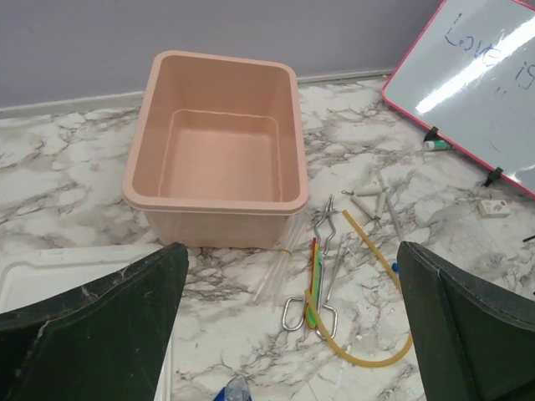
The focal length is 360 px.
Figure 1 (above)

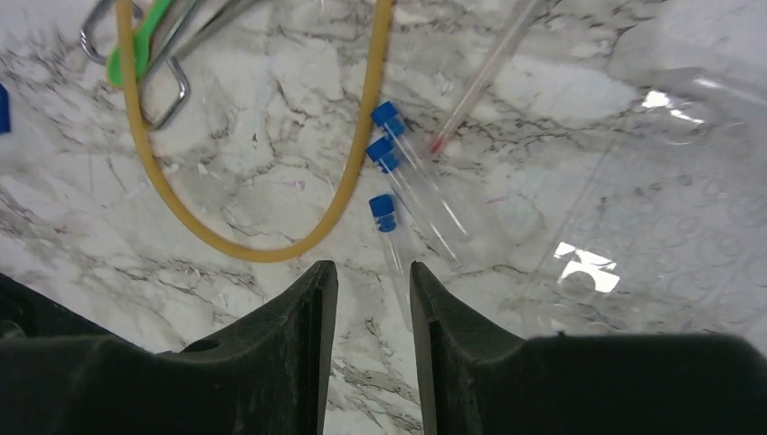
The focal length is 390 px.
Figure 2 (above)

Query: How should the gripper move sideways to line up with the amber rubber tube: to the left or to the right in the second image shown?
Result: left
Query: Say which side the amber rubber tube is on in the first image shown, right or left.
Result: right
